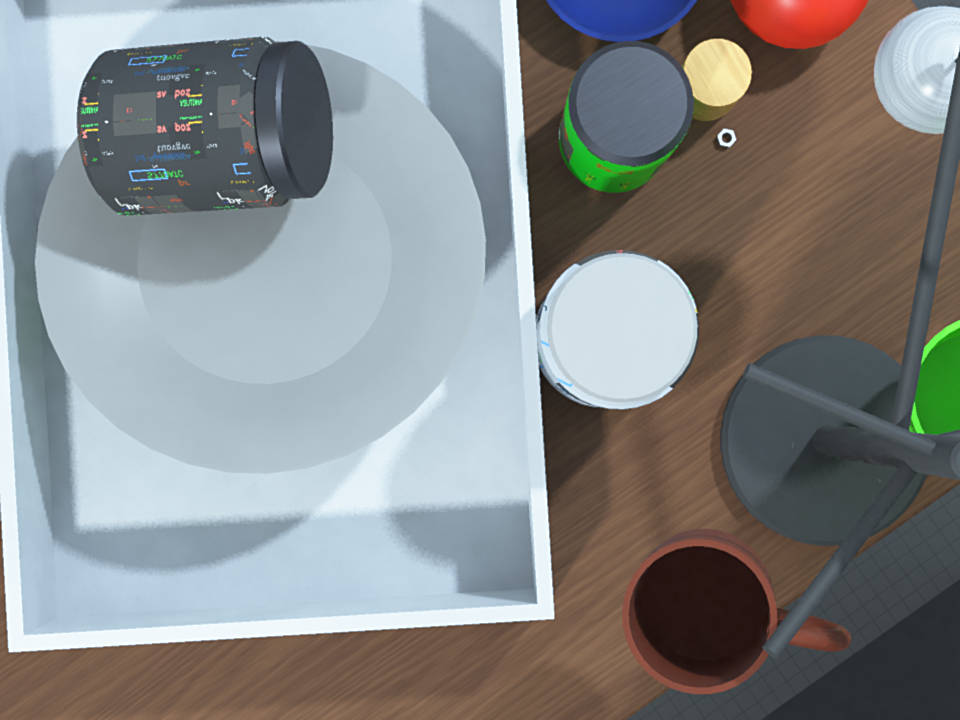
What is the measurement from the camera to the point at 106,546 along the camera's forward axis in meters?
0.964

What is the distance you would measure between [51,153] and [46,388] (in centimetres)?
14.0

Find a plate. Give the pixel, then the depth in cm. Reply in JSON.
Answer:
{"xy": [274, 294], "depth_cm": 91.1}

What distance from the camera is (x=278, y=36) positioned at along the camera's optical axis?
970 mm

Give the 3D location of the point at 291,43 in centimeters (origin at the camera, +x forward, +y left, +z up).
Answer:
(83.6, 9.7, 16.3)

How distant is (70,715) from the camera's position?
3.167 ft

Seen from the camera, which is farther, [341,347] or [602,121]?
[341,347]

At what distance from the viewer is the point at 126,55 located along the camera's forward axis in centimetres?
84.9

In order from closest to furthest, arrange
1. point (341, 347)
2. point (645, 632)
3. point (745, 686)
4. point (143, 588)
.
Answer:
point (645, 632), point (341, 347), point (143, 588), point (745, 686)

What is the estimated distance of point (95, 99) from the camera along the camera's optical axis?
83.5cm

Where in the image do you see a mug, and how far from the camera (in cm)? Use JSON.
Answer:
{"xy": [709, 613], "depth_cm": 83.3}

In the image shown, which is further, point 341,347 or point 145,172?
point 341,347

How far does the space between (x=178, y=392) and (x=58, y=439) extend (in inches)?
4.58

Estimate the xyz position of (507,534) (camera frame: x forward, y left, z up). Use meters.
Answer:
(0.963, -0.016, -0.104)

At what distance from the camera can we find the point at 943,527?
1.911m

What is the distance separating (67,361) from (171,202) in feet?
0.356

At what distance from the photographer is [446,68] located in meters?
0.970

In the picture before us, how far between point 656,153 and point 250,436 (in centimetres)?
26.6

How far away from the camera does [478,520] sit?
96.4 centimetres
